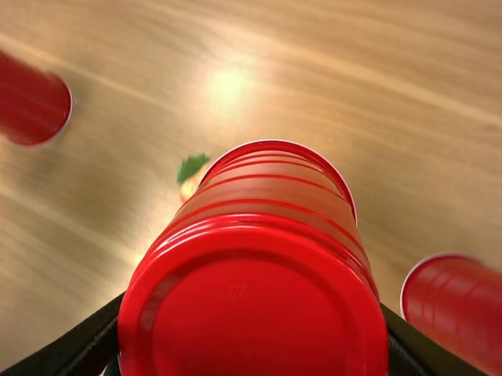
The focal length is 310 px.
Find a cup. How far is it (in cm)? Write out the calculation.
Location: (35, 97)
Edges: (36, 69), (36, 144)
Span in the image = 144 - 69 = 75 px
Real span ~ 8.3 cm
Depth = focal length * real span / span in the image = 310 * 8.3 / 75 = 34.3 cm
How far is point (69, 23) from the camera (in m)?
0.373
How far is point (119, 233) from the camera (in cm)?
32.7
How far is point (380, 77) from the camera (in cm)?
31.5
